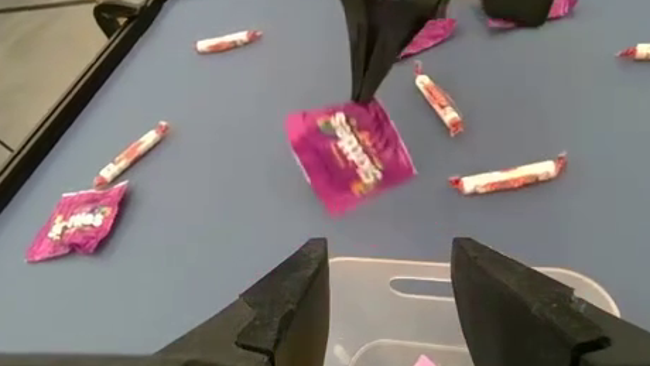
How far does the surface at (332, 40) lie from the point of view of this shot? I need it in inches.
19.3 inches
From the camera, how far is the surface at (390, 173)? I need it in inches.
12.7 inches
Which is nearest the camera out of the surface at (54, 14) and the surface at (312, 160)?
the surface at (312, 160)
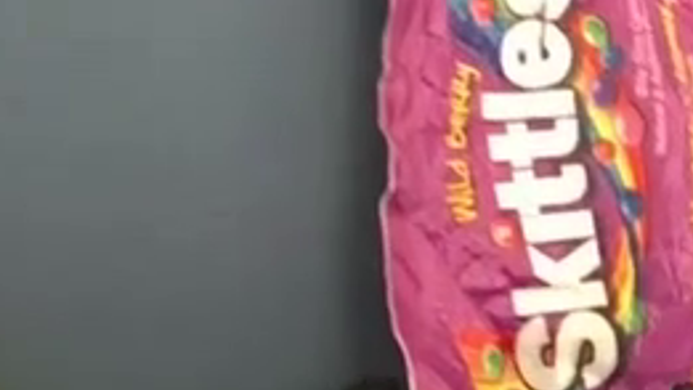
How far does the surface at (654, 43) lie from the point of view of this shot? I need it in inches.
4.7 inches
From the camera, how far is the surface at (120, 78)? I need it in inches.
4.0 inches
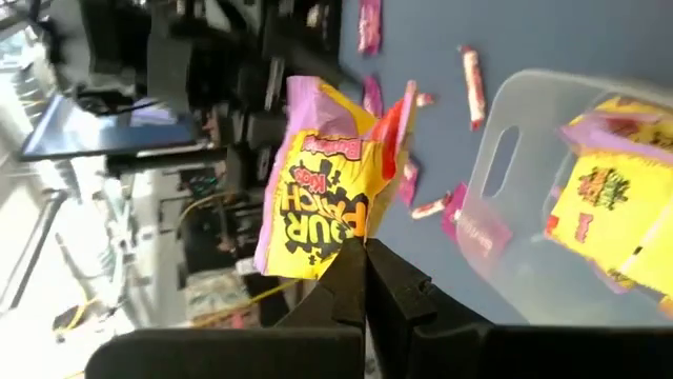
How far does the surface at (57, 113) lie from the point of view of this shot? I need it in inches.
39.0 inches
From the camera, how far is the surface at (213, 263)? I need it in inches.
177.4 inches
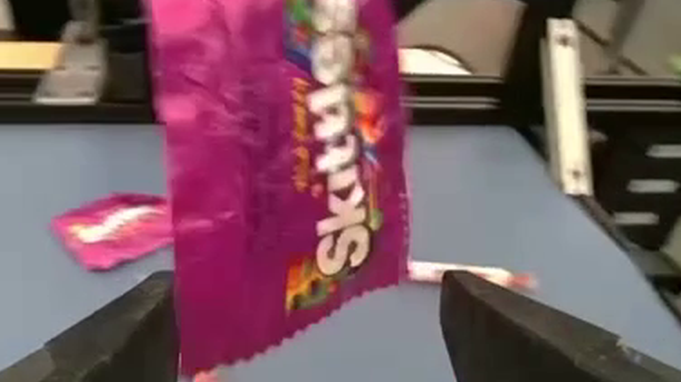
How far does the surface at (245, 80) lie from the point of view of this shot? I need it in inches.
3.6 inches
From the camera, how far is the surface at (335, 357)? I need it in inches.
13.2 inches
